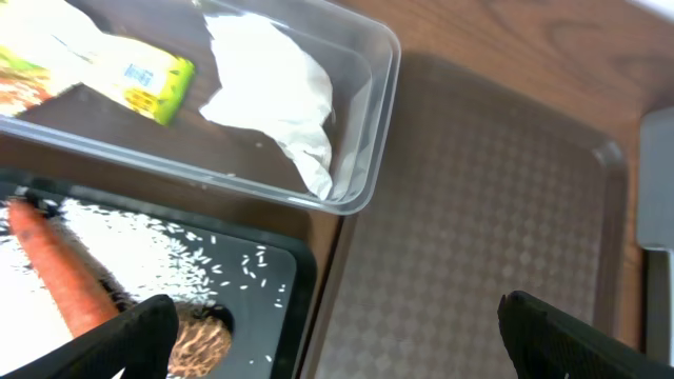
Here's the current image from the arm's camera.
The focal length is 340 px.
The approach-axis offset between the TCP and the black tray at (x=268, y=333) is 12.2cm.
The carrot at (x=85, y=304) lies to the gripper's left.
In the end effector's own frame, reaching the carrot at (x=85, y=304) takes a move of 16.4cm to the left, 9.1cm down and 9.3cm forward.
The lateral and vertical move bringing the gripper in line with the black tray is 5.6cm to the left and 14.9cm down.
